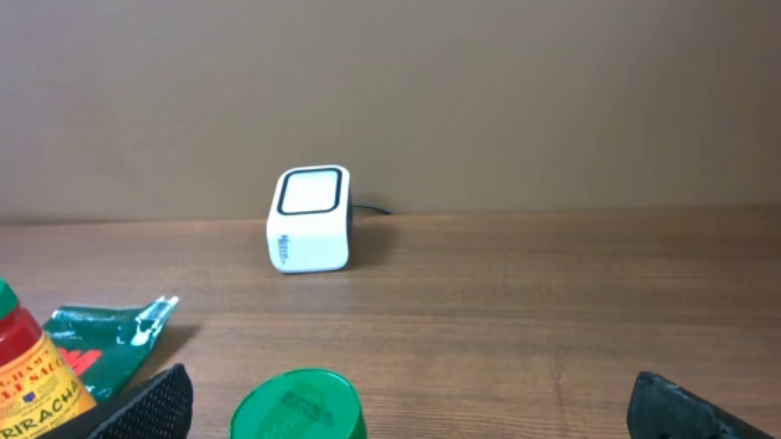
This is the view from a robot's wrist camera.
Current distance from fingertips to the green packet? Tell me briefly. approx 41.4 cm
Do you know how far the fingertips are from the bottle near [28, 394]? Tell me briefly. Around 23.8 cm to the bottle near [28, 394].
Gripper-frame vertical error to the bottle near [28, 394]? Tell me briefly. You'd move 10.0 cm down.
